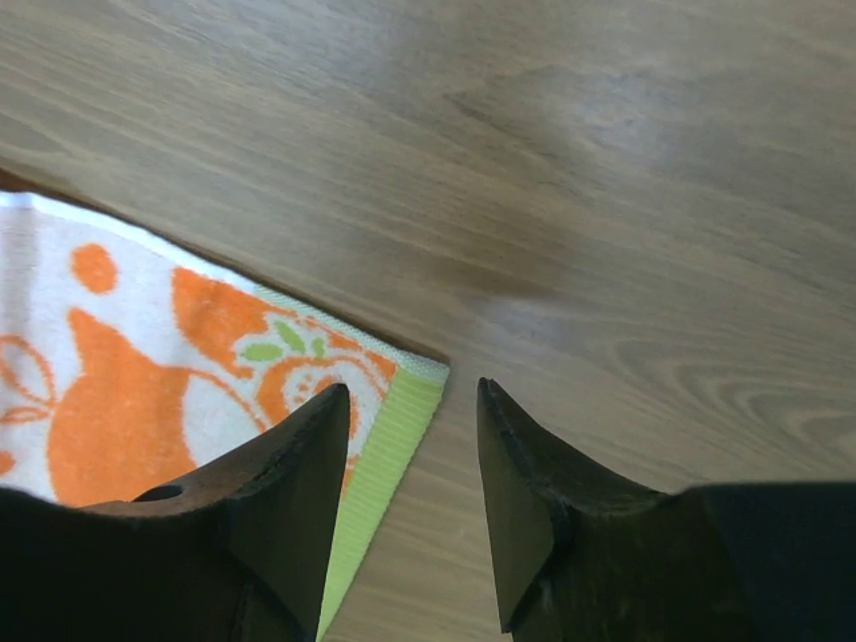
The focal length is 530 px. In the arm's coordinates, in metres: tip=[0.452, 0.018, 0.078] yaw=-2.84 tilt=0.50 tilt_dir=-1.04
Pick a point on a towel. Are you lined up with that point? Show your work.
Towel: at (150, 360)
Going straight down, the gripper lands at: (431, 333)
Gap right in the picture: about -0.114 m
Gap up in the picture: about -0.017 m
Picture right, in the arm's axes = (cos(yaw), sin(yaw)) = (cos(-2.84), sin(-2.84)) = (-0.955, -0.297)
Picture up, in the arm's axes = (-sin(yaw), cos(yaw)) = (0.297, -0.955)
Move = gap right * picture right + gap up * picture up = -0.114 * (-0.955, -0.297) + (-0.017) * (0.297, -0.955) = (0.104, 0.050) m
New position = tip + move = (0.452, 0.018) + (0.104, 0.050) = (0.556, 0.068) m
Length of the move = sqrt(0.104^2 + 0.050^2) = 0.115 m
Lined up (within 0.02 m)? 0.115 >= 0.02, so no
